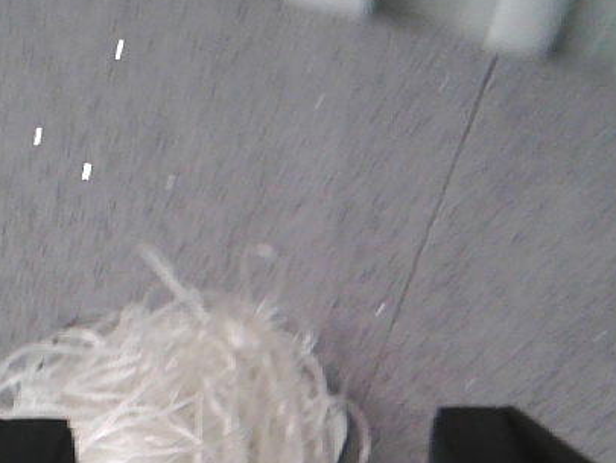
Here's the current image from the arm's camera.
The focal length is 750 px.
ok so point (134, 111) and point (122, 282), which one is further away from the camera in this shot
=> point (134, 111)
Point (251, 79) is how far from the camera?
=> approximately 50.3 cm
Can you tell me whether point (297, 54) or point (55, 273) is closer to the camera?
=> point (55, 273)
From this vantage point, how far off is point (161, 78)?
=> approximately 49.9 cm
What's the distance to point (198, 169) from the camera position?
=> approximately 45.7 cm
